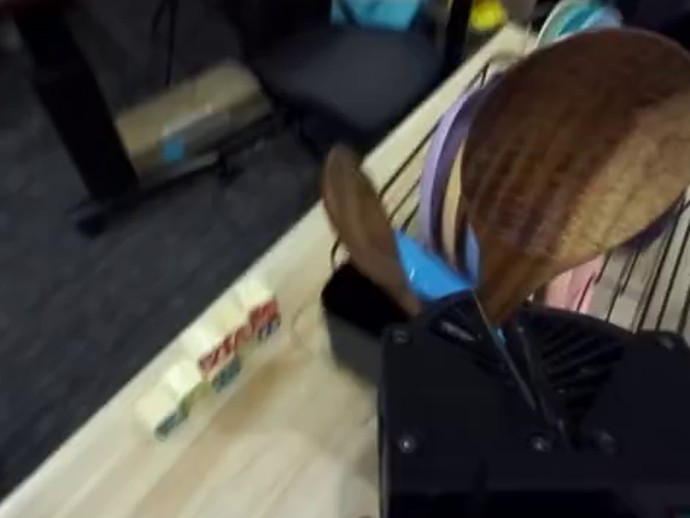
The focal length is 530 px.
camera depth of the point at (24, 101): 214.5 centimeters.
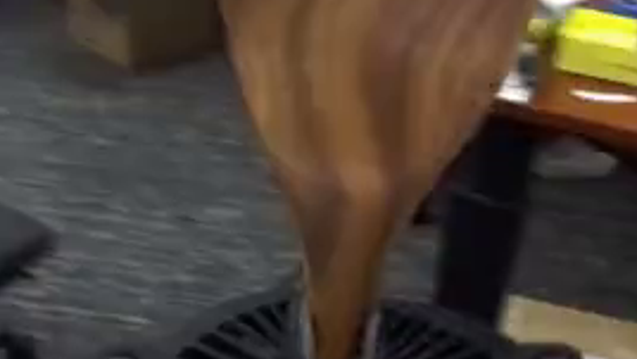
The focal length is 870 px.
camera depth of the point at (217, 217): 246.0 centimeters.
